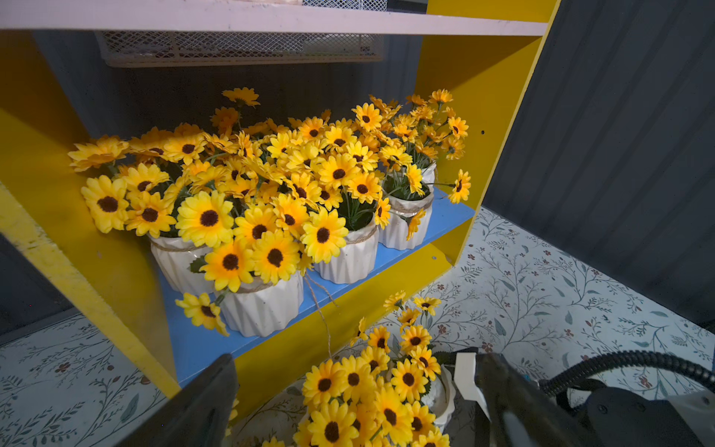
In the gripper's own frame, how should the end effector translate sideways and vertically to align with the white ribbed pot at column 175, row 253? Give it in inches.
Shift 7.4 in left and 2.2 in down.
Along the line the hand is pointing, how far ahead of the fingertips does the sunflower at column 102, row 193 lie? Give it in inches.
About 4.3 in along the axis.
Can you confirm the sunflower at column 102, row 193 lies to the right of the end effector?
No
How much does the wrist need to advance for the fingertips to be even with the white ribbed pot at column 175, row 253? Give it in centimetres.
15.6 cm along the approach axis.
